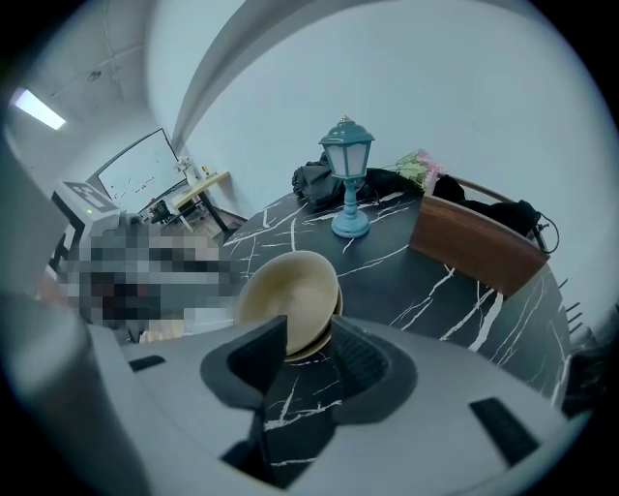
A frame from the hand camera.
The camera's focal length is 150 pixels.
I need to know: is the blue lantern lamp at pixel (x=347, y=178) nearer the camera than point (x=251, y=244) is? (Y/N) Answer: Y
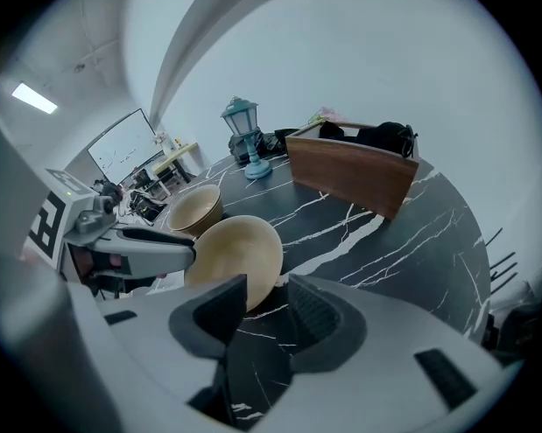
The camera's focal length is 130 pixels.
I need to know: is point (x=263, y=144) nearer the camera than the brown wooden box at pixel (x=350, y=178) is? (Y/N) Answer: N
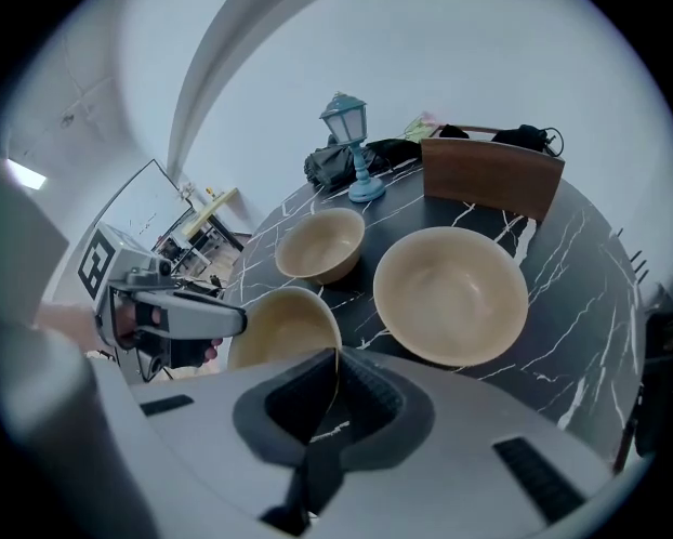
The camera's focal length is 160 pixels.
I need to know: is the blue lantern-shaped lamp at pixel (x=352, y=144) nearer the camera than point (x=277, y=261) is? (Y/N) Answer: N
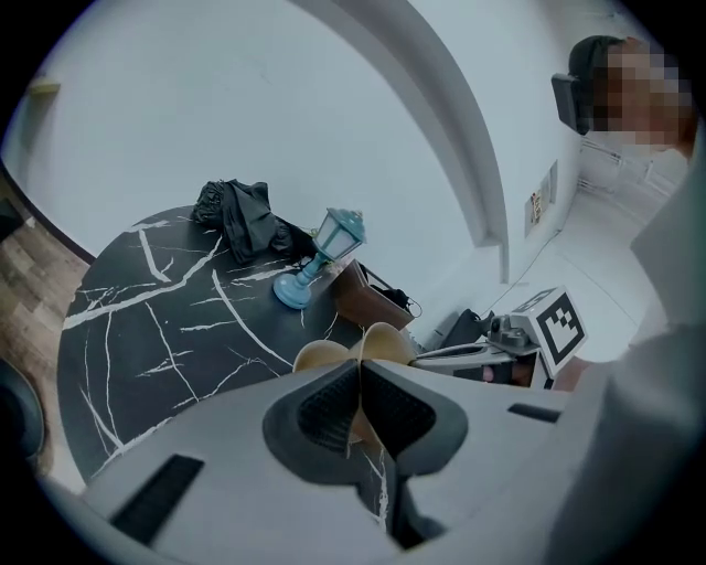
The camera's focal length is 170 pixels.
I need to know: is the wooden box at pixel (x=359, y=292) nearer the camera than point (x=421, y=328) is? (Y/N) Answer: Y
